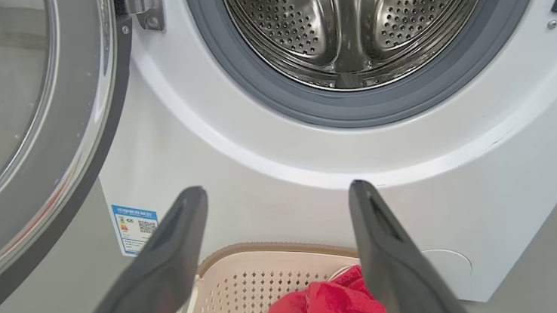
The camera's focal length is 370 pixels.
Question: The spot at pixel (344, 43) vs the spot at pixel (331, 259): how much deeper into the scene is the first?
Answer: by 16.8 centimeters

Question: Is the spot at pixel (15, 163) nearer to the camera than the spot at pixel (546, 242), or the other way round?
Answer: The spot at pixel (15, 163) is nearer.

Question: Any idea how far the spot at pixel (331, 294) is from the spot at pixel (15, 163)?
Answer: Straight line: 29.8 centimeters.

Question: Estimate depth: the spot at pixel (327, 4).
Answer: I'd say 61.2 centimeters.

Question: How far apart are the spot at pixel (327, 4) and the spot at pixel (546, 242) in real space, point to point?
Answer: approx 58.4 centimeters

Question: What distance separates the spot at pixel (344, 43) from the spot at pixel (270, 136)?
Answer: Around 30.5 centimeters.

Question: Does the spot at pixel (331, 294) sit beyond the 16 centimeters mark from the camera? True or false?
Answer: True

